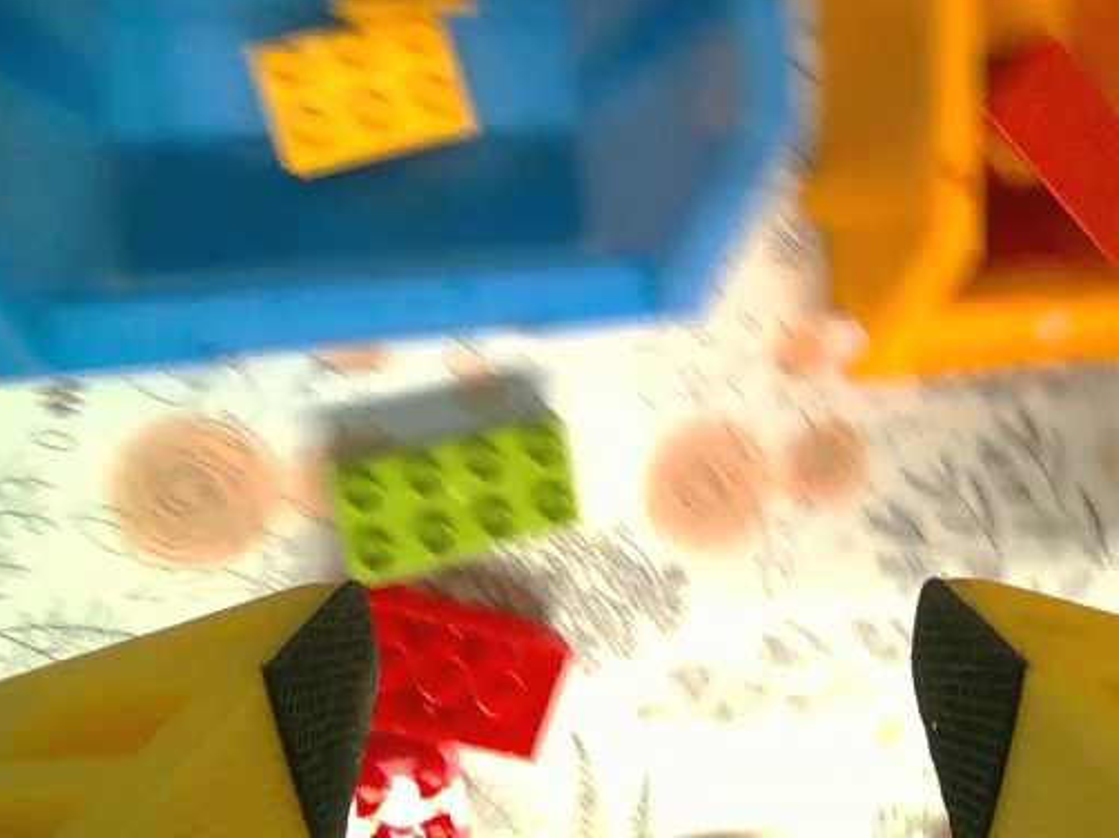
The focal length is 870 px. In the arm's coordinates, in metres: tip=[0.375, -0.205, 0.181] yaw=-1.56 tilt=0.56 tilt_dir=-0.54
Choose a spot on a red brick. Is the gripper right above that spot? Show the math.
Red brick: at (1066, 137)
Where the gripper would land: (470, 443)
Gap right in the image ≈ 0.151 m
Gap up in the image ≈ 0.079 m
Image right, in the arm's axes = (cos(yaw), sin(yaw)) = (cos(-1.56), sin(-1.56)) = (0.011, -1.000)
Image up, in the arm's axes = (-sin(yaw), cos(yaw)) = (1.000, 0.011)
Move = gap right · image right + gap up · image up = 0.151 · (0.011, -1.000) + 0.079 · (1.000, 0.011) = (0.081, -0.150) m
New position = tip + move = (0.375, -0.205) + (0.081, -0.150) = (0.456, -0.355) m
Distance to move = √(0.081² + (-0.150)²) = 0.170 m
Lined up (within 0.02 m)? 0.170 ≥ 0.02, so no
